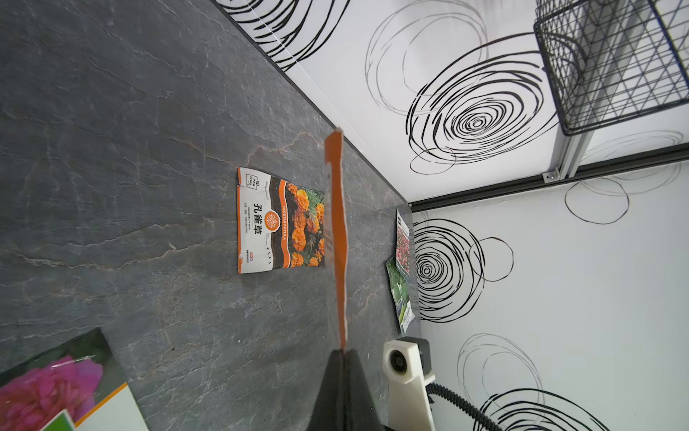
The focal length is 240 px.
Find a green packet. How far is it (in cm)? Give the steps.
Pixel: (398, 282)
Edge pixels: (391, 258), (408, 325)
Size in pixels = sqrt((408 - 391)^2 + (325 - 258)^2) = 69 px
Physical size ≈ 17.4 cm
Depth = focal length * physical size / size in pixels = 240 * 17.4 / 69 = 60.5 cm
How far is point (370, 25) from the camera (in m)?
0.348
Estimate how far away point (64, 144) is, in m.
0.160
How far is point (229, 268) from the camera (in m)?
0.244
